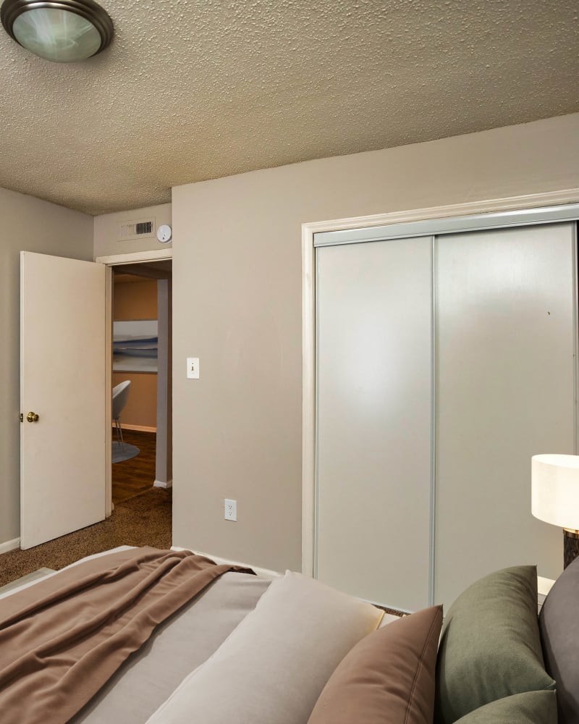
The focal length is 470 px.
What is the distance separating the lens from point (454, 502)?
7.83 ft

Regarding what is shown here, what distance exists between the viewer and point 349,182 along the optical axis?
2.60 metres

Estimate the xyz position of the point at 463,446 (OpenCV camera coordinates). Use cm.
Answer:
(89, 43, 238)

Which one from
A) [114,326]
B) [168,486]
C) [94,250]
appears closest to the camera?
[94,250]

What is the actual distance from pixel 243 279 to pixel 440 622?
2.20 m

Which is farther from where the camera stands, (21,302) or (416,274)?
(21,302)

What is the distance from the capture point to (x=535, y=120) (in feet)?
7.18

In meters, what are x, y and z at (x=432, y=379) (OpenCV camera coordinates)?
(0.74, 0.09, 2.42)

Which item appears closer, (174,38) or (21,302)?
(174,38)

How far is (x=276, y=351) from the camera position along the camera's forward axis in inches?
110

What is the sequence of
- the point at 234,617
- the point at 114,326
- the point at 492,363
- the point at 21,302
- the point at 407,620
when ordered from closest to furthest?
the point at 407,620, the point at 234,617, the point at 492,363, the point at 21,302, the point at 114,326

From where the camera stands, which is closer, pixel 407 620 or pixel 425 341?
pixel 407 620

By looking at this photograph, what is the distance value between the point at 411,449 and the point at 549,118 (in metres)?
1.73

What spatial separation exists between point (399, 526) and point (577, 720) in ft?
5.67

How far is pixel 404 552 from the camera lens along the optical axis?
2.48m

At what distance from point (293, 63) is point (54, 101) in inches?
41.5

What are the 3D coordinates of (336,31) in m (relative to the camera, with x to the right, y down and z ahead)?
(0.16, -1.12, 1.58)

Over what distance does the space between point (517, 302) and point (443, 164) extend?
0.80 metres

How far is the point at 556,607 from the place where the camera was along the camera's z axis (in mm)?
1030

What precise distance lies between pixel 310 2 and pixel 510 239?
4.62 feet

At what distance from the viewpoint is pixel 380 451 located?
254 cm

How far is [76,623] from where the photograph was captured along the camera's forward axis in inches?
52.6

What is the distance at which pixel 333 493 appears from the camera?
2650 mm
